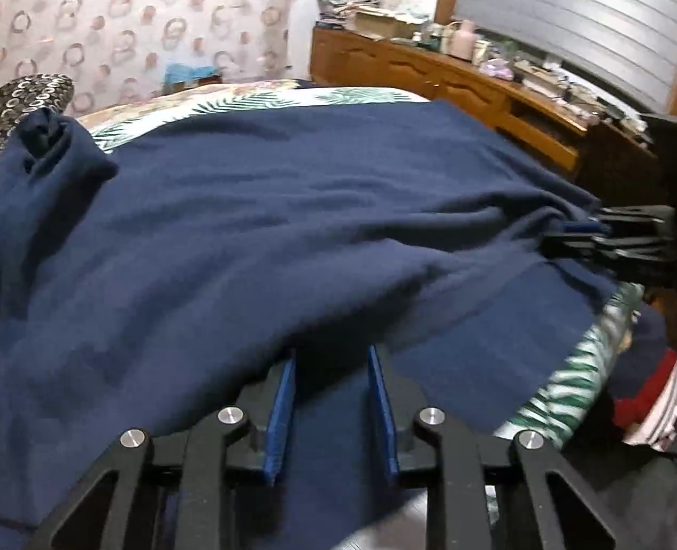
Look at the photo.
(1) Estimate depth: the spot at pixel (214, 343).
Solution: 112mm.
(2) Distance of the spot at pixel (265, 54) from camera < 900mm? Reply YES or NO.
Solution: NO.
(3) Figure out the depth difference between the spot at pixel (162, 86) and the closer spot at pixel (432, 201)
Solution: 1313mm.
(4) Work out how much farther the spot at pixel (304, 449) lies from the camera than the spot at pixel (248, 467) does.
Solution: 44mm.
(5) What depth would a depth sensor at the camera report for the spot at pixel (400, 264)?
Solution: 160mm.
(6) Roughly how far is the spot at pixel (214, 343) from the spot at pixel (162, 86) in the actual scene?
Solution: 2081mm.
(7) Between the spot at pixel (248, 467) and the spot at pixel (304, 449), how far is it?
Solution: 49mm.
